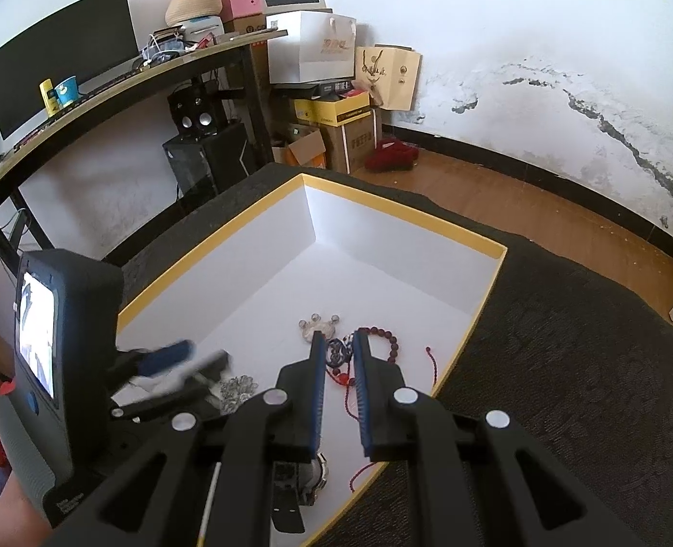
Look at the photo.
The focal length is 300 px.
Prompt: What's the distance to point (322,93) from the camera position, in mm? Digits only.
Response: 1061

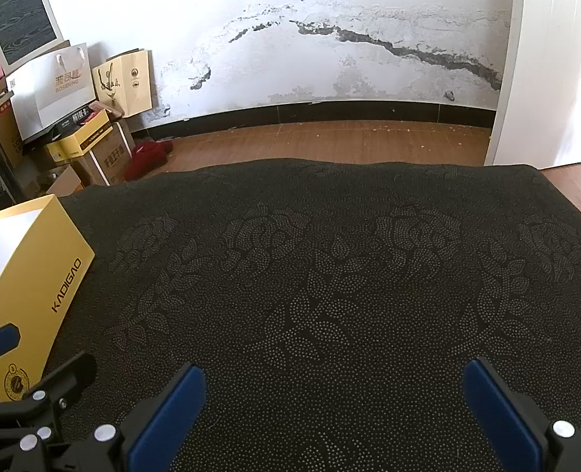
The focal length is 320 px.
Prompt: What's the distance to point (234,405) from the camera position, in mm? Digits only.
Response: 217

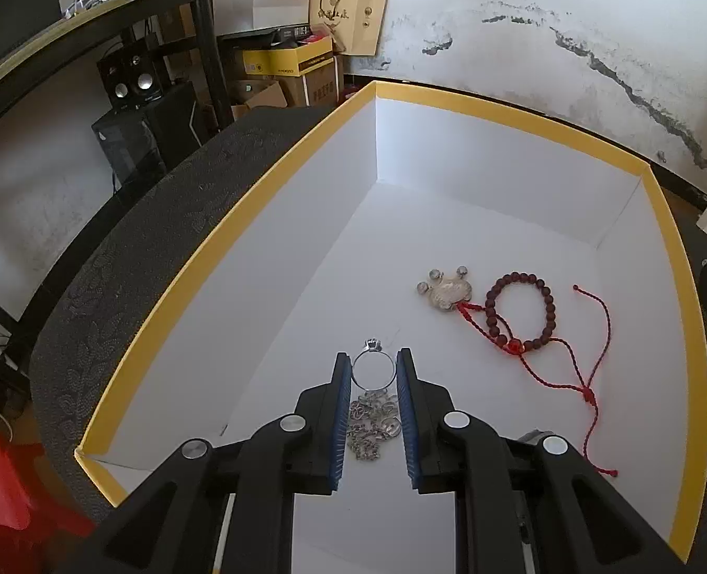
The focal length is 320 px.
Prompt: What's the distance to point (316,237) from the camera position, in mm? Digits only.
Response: 231

